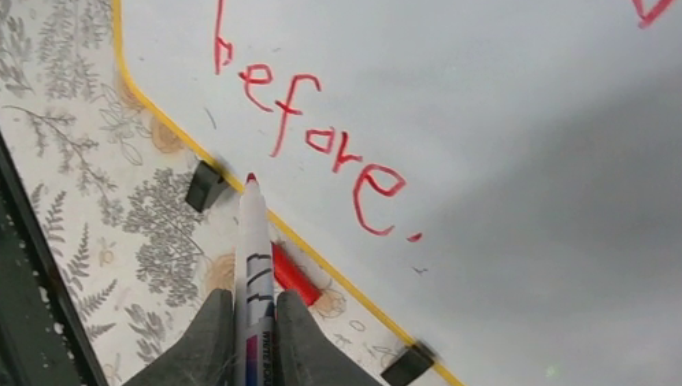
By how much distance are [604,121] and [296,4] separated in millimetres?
116

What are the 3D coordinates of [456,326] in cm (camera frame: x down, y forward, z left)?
(5.9, 26.4, -5.0)

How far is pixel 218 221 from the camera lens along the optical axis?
1.152ft

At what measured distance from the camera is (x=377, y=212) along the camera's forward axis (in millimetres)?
260

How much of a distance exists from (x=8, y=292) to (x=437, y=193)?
30.9 centimetres

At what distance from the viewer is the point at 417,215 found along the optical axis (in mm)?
245

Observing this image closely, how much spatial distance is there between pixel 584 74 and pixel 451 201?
71mm

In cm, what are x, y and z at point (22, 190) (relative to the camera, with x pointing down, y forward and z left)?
(-0.2, 39.4, 22.5)

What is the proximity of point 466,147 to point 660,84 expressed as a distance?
63 millimetres

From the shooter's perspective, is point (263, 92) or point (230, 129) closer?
point (263, 92)

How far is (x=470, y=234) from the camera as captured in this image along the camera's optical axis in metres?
0.232

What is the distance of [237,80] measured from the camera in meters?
0.275

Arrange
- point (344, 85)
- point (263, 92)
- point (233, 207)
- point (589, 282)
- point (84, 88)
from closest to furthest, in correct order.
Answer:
point (589, 282) → point (344, 85) → point (263, 92) → point (233, 207) → point (84, 88)

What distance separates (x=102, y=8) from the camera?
38.6 cm

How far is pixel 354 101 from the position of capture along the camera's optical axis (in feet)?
0.772

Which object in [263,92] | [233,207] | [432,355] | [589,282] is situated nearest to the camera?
[589,282]

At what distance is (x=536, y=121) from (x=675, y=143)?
0.037 metres

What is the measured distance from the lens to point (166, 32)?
0.292 metres

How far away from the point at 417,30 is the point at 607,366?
0.447 ft

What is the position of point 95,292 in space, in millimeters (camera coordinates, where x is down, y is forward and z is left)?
(64, 364, 160)

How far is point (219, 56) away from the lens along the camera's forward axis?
10.78 inches

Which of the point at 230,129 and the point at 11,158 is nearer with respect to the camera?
the point at 230,129

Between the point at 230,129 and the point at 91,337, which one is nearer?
the point at 230,129
